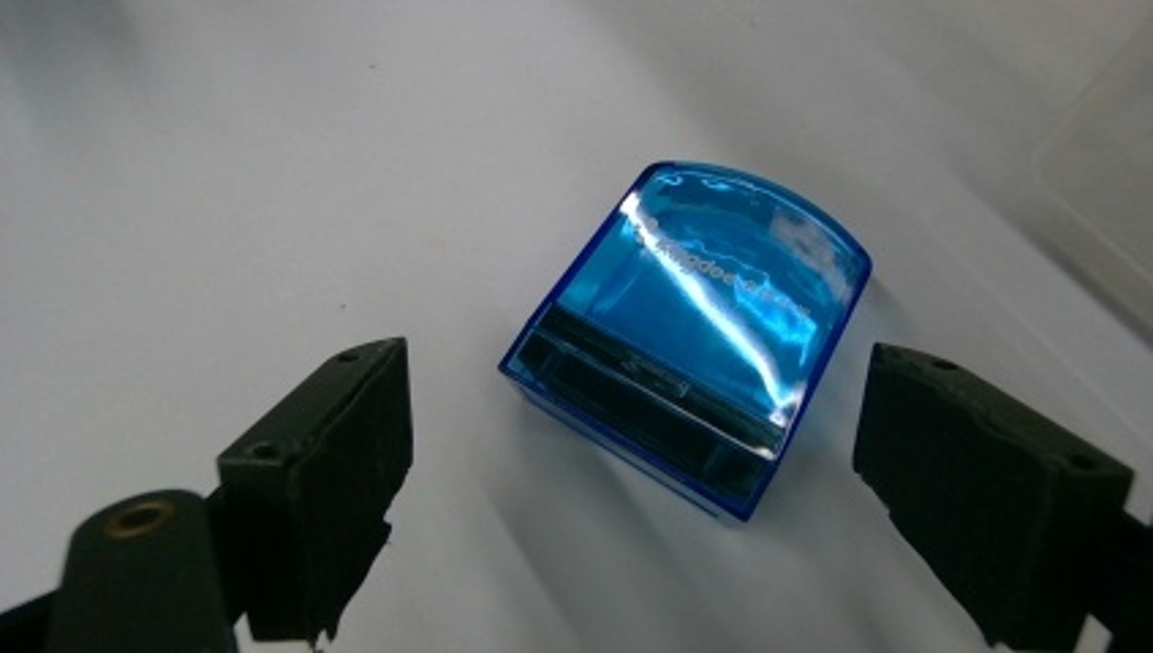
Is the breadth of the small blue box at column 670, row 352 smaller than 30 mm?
Nope
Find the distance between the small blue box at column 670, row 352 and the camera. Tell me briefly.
Somewhere near 107 mm.
